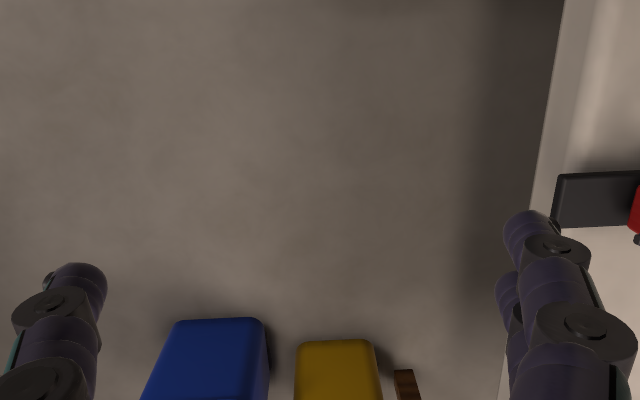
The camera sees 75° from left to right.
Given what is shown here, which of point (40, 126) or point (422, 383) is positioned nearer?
point (40, 126)

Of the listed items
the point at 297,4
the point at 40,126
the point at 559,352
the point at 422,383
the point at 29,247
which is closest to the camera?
the point at 559,352

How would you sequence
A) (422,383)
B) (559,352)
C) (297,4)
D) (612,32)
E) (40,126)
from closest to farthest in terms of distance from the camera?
(559,352) → (612,32) → (297,4) → (40,126) → (422,383)

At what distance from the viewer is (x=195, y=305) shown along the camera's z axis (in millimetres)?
1396

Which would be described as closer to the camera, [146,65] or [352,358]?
[146,65]

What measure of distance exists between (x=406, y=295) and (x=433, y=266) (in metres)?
0.14

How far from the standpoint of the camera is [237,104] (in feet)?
3.72

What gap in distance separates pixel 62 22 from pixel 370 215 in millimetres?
970

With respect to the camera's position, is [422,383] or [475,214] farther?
[422,383]

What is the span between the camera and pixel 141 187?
1223mm

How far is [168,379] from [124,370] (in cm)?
44.2

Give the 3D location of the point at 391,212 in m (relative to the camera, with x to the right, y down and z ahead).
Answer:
(0.219, 0.038, 1.273)

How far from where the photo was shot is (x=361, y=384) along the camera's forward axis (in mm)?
1279

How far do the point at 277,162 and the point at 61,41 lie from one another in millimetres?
629

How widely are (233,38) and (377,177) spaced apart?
0.55m

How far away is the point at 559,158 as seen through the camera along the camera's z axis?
390 millimetres

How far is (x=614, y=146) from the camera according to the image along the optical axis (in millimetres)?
364

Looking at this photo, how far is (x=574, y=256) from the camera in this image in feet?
0.23

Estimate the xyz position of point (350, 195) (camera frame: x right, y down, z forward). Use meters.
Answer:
(0.092, -0.014, 1.248)

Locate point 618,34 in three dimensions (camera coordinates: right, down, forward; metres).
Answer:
(0.235, -0.131, 0.328)

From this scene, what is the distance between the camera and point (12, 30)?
1048 millimetres

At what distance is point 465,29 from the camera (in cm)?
106.9

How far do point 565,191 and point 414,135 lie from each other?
84.3cm
